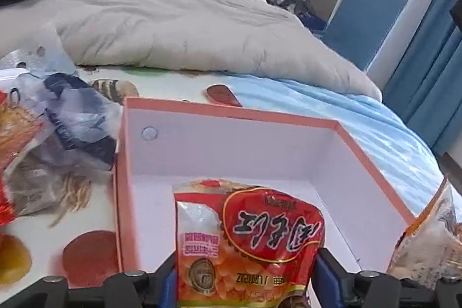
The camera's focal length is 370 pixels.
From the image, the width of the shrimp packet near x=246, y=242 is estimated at 5.3cm.
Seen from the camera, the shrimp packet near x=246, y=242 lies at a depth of 13.1cm.
